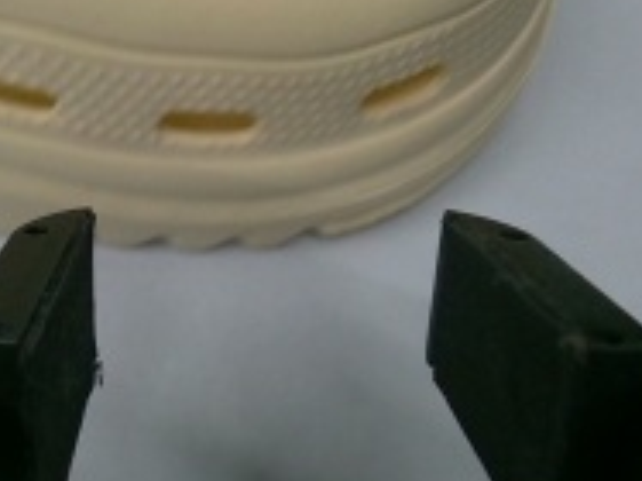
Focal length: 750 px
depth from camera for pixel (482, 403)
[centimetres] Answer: 9.2cm
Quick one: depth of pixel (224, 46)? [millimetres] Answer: 122mm
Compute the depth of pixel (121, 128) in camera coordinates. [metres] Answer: 0.129m
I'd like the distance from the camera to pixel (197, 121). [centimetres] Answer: 13.3cm
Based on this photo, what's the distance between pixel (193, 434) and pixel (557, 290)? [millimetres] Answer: 77mm
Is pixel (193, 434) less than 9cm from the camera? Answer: No
